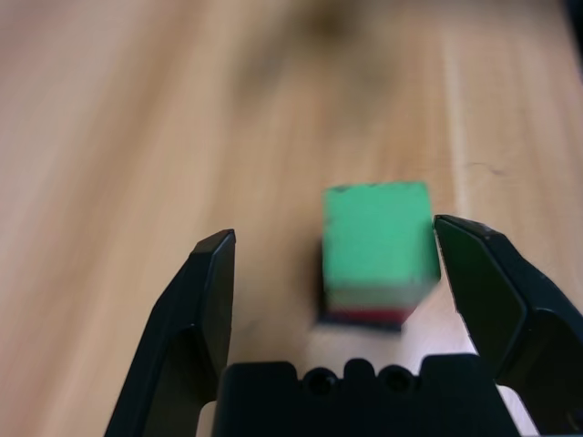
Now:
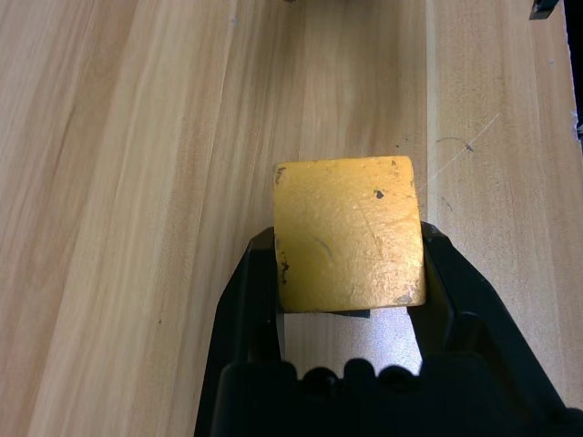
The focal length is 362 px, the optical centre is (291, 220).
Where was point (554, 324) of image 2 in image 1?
out of view
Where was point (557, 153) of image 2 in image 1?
out of view
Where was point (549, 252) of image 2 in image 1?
out of view
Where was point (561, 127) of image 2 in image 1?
out of view
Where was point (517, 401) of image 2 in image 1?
on the gripper
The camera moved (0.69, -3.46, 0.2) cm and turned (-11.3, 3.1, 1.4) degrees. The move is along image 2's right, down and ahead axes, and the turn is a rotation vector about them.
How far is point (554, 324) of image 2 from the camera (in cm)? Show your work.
Match in image 1: out of view, so can't triangulate
Depth by eye ≈ 19.8 cm
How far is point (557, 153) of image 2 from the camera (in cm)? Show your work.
Match in image 1: out of view, so can't triangulate
Depth by eye ≈ 22.4 cm
